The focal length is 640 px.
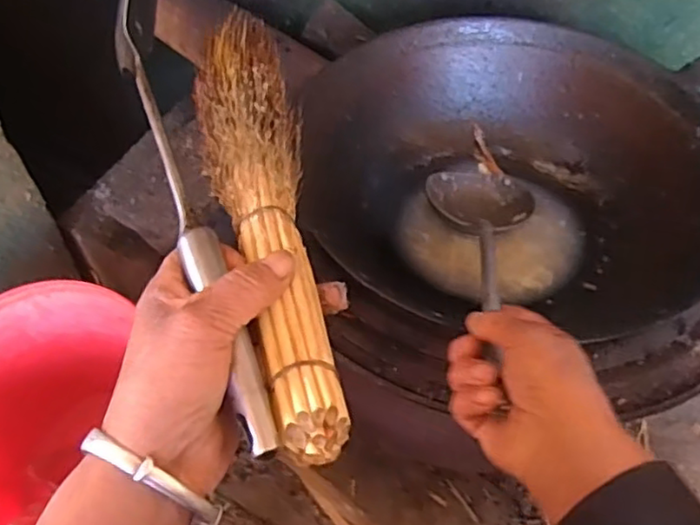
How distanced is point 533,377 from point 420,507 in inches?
13.85

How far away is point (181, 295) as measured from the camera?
0.29 metres

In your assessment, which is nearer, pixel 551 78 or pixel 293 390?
pixel 293 390

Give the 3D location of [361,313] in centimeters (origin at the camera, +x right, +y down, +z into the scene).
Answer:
(0.6, 4.0, 51.9)

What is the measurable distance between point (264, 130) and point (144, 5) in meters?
0.18

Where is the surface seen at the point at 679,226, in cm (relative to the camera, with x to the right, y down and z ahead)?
(28.0, -3.2, 59.3)

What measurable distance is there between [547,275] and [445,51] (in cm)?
26.6

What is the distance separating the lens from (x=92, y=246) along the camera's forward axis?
0.81 m

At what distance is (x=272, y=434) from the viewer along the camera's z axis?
27.3cm

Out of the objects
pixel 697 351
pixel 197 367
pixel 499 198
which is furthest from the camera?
pixel 499 198

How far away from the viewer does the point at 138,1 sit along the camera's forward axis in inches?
18.05

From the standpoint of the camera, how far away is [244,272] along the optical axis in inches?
11.36

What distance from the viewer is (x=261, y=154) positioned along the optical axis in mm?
359

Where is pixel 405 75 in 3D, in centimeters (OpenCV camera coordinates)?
(5.5, -20.0, 68.9)

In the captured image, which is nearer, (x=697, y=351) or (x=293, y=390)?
(x=293, y=390)

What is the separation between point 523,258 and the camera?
64.6 cm

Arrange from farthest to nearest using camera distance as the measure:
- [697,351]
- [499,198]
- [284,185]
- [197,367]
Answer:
[499,198] > [697,351] > [284,185] > [197,367]

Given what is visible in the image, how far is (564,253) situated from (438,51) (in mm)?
254

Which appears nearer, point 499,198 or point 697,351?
point 697,351

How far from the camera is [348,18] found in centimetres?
78.9

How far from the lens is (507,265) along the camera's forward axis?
64.3cm

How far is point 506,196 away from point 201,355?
501 millimetres

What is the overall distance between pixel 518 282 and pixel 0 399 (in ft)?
1.83
